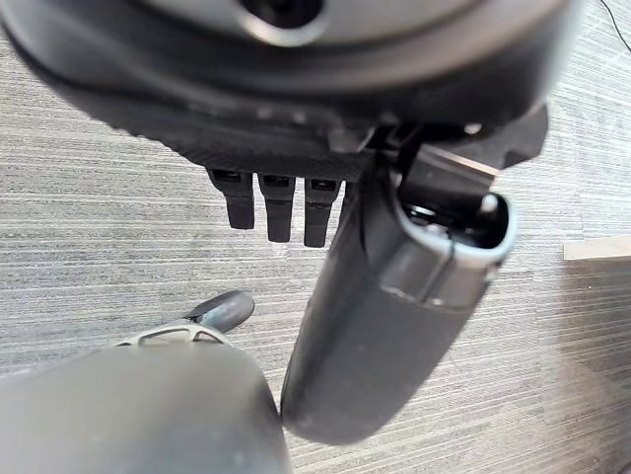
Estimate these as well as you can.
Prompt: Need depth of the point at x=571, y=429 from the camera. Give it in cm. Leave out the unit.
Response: 86.2

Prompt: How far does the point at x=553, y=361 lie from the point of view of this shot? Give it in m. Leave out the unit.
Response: 0.866

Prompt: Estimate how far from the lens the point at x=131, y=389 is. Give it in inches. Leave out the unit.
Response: 6.0

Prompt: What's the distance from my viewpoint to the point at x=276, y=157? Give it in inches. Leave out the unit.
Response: 3.2

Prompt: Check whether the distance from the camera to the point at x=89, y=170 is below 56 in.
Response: yes

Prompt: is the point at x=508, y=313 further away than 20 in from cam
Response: yes

